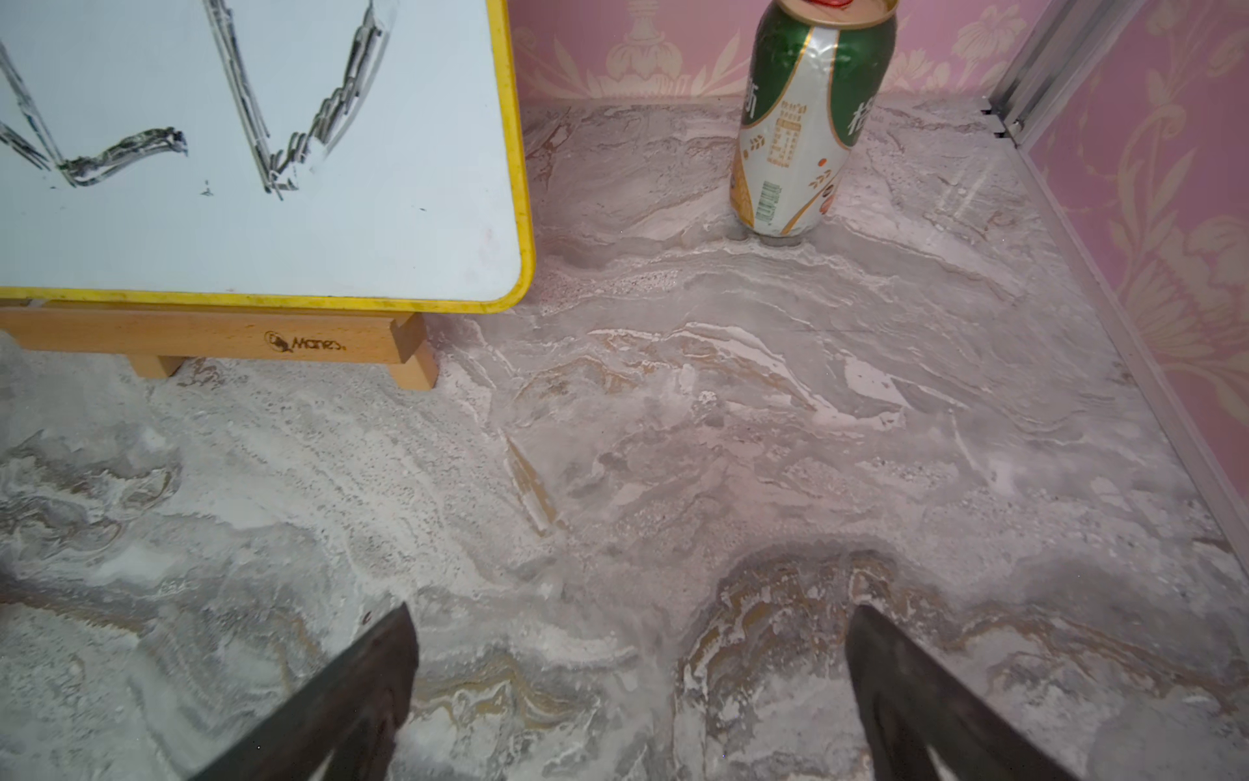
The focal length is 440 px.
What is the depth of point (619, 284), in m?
0.276
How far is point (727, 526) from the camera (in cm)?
20.6
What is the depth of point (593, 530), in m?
0.207
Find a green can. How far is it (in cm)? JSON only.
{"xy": [821, 50], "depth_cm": 19.4}
